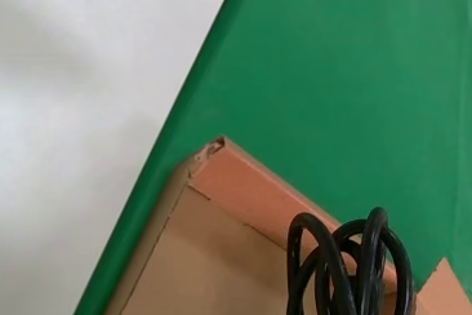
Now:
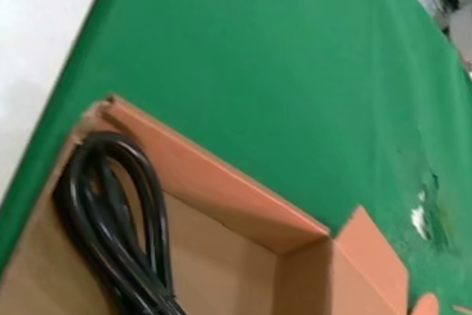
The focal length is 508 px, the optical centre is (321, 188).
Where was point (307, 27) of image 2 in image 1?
[399, 67]
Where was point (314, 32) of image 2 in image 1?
[404, 73]
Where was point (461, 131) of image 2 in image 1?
out of view
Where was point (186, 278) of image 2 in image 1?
out of view
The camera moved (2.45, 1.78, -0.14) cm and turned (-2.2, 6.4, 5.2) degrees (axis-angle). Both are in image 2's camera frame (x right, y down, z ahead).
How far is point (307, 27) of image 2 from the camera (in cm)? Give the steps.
Match in image 1: (399, 67)
Lens distortion: small
Corrected for the turn = (399, 67) rotated by (2.2, -6.4, -5.2) degrees = (330, 43)
Shift in x = 330 - 307 = 23 px
Pixels from centre = 330 - 321 = 9 px
Depth = (focal length * move right - pixels from centre * move ahead) / shift = (508 * 2.45 - 9 * (-0.14)) / 23 = (1244.6 - (-1.26)) / 23 = 1245.86 / 23 = 54.2 cm
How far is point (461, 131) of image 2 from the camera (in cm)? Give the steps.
Match in image 1: out of view, so can't triangulate
Depth by eye ~ 78.7 cm
